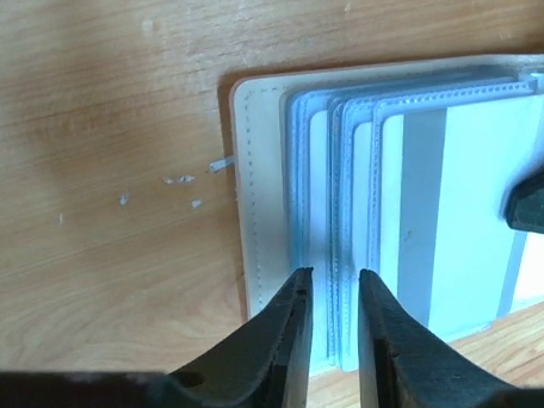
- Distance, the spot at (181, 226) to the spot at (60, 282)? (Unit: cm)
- Roughly 3.2 cm.
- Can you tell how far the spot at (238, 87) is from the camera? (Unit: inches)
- Roughly 5.1 in.
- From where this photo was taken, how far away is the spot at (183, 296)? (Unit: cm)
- Roughly 15.0 cm.
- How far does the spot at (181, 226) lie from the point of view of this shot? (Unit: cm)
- Roughly 14.1 cm.
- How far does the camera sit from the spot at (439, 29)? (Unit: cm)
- Roughly 14.6 cm.
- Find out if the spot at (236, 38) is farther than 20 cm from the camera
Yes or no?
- No.
